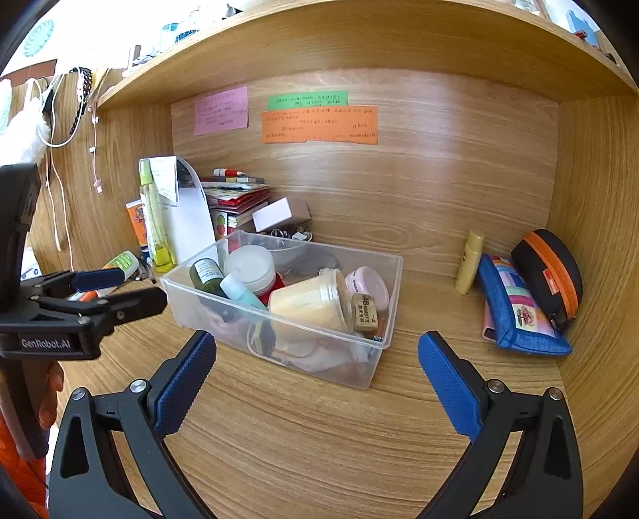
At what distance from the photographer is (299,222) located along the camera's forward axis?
1.341ft

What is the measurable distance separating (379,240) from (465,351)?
0.755 ft

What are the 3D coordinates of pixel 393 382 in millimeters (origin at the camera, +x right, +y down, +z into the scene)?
(77, 117, 218)

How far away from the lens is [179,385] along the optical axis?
7.0 cm

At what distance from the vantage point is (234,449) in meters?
0.153

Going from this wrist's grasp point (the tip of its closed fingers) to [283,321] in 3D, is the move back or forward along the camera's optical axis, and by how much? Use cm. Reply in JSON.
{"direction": "forward", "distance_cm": 6.8}

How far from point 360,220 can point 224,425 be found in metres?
0.352

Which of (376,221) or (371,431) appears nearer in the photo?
(371,431)

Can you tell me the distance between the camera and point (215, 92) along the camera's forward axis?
369mm

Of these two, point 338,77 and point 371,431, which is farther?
point 338,77

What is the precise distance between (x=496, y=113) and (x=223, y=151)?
493mm

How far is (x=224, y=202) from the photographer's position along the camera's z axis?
1.145 ft

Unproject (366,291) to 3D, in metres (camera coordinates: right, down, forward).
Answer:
(0.055, 0.030, 0.272)

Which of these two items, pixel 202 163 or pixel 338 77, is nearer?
pixel 338 77

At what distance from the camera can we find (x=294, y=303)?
0.214 meters

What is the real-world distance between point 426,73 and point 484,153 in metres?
0.149

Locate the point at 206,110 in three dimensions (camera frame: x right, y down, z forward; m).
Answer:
(-0.227, -0.318, 0.398)

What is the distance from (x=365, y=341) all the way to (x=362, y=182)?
0.276 meters

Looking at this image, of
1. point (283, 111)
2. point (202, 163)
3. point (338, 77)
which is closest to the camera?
point (338, 77)

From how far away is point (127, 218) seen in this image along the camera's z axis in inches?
15.42

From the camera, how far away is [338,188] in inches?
15.49

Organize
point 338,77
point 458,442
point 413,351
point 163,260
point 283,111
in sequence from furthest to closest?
point 163,260, point 283,111, point 338,77, point 413,351, point 458,442

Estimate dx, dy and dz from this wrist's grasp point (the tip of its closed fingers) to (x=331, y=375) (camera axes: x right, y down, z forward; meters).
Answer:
(0.013, 0.068, 0.087)

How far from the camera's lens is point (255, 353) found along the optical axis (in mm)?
246

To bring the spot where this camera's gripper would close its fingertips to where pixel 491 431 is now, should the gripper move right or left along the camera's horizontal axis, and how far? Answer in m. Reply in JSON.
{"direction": "right", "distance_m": 0.048}

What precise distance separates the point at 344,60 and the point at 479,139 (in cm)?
22.8

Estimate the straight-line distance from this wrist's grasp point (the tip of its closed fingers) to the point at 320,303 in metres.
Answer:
0.079
